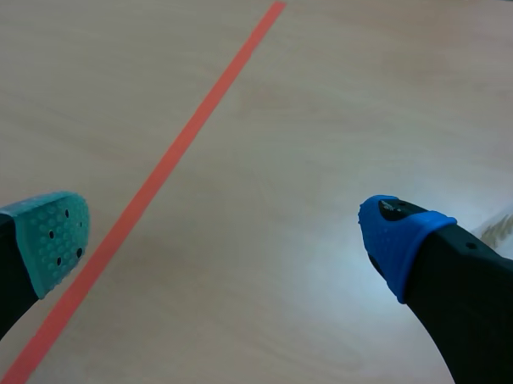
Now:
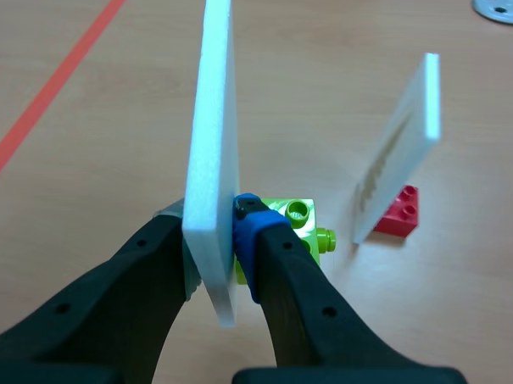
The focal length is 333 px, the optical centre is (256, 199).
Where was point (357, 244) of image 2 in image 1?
hidden
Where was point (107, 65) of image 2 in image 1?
[260, 81]
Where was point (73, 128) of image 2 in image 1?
[232, 136]
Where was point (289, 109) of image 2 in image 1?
[419, 149]
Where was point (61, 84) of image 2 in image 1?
[222, 94]
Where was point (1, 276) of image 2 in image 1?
[181, 250]
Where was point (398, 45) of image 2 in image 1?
out of view
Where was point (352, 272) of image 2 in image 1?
hidden
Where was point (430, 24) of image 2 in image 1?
out of view
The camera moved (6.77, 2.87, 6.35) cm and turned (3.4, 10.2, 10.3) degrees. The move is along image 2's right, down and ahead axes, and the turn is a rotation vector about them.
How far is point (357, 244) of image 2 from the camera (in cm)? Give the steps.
Same point in image 1: hidden, so can't triangulate
Estimated depth ≈ 24.3 cm
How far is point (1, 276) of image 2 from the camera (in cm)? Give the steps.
Same point in image 1: (181, 250)
Lens distortion: small
Without the rotation = (181, 250) rotated by (-3.4, -10.2, -10.3) degrees = (128, 293)
Parallax in x = 128 - 1 = 127 px
Pixels from centre = 128 - 256 = -128 px
Depth = (focal length · move right - pixels from centre · move ahead) / parallax = (333 · 6.77 - (-128) · 6.35) / 127 = (2254.41 - (-812.8)) / 127 = 3067.21 / 127 = 24.2 cm
